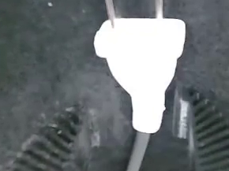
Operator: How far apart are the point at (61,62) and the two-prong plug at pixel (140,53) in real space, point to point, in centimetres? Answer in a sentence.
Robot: I'd say 2.6 centimeters.
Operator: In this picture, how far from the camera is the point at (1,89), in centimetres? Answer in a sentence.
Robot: It's about 11.4 centimeters away.
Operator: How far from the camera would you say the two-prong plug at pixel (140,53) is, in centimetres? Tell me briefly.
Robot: Depth: 9.6 centimeters.
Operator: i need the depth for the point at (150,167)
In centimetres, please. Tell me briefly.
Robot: Around 12.7 centimeters.
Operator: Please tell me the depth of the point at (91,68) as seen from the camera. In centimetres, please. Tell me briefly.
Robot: About 10.8 centimeters from the camera.
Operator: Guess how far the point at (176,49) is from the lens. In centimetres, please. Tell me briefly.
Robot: Close to 9.8 centimeters.
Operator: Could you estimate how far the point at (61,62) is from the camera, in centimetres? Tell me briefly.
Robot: About 10.8 centimeters.
